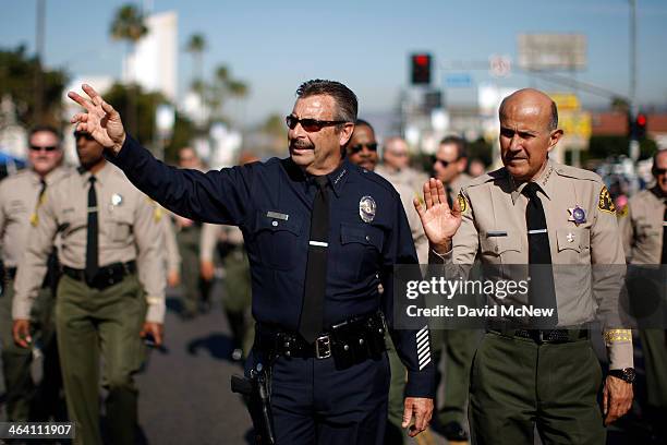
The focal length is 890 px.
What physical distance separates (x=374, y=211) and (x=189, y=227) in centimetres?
1026

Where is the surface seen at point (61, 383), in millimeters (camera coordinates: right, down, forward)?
(-2127, 1258, 6977)

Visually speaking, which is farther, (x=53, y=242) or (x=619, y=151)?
(x=619, y=151)

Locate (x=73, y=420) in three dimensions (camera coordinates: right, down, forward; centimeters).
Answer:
(-167, 127, 574)

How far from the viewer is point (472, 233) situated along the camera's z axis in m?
4.18

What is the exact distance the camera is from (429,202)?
13.1ft

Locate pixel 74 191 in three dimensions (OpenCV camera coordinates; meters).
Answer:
(-1.73, -0.21, 5.95)

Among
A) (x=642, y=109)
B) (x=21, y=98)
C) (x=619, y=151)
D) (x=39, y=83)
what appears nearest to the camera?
(x=619, y=151)

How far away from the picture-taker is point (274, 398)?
3795mm

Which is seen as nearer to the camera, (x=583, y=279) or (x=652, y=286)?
(x=583, y=279)

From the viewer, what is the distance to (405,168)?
10656 mm

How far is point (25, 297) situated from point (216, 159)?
56.9 meters

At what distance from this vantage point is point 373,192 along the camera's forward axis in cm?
402

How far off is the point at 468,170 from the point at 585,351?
9.35 metres

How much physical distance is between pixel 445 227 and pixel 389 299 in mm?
433

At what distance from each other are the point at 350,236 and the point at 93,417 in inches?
111

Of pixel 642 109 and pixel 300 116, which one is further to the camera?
pixel 642 109

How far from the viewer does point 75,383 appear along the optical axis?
5781 mm

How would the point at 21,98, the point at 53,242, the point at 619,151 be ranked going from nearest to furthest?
the point at 53,242
the point at 619,151
the point at 21,98

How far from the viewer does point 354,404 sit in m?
3.82

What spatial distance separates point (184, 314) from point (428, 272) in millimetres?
9858

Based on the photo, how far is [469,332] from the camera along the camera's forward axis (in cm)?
752

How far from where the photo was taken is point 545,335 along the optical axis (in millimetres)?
4031
